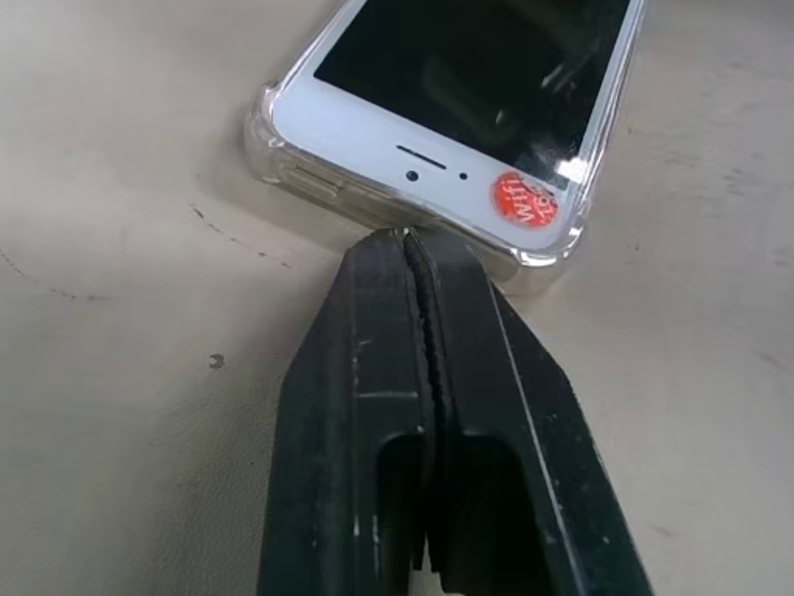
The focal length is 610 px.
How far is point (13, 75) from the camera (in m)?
0.113
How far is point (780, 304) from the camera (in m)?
0.113
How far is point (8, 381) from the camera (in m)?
0.087
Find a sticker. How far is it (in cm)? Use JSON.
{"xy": [524, 204], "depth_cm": 10.6}
